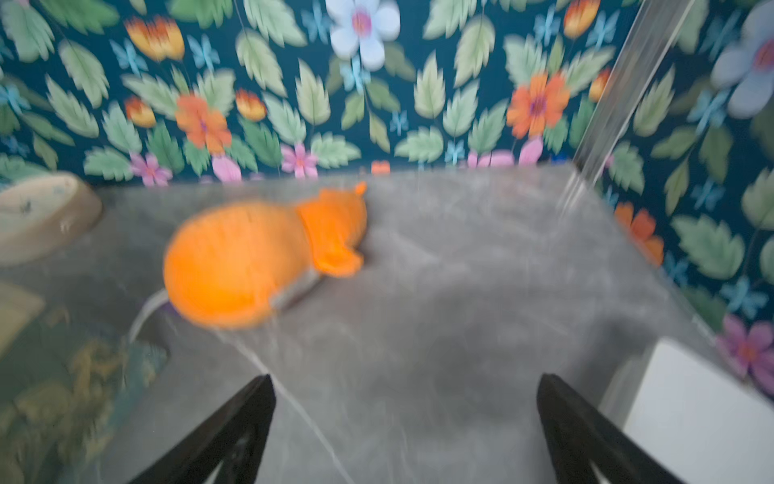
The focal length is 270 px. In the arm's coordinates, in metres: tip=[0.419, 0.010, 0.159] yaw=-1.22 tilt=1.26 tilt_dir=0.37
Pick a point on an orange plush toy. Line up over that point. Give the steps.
Orange plush toy: at (251, 259)
Where the gripper would land: (405, 463)
Error right in the picture ≈ -0.110 m
Error up in the picture ≈ 0.098 m
Picture right, in the arm's axes = (cos(yaw), sin(yaw)) = (cos(-1.22), sin(-1.22)) = (0.344, -0.939)
Picture up, in the arm's axes = (-sin(yaw), cos(yaw)) = (0.939, 0.344)
Move = error right × picture right + error up × picture up = -0.110 × (0.344, -0.939) + 0.098 × (0.939, 0.344) = (0.054, 0.137) m
New position = tip + move = (0.419, 0.010) + (0.054, 0.137) = (0.473, 0.147) m
Length of the move = √(0.054² + 0.137²) = 0.147 m
Lined up before the move (within 0.02 m)? 0.147 ≥ 0.02, so no
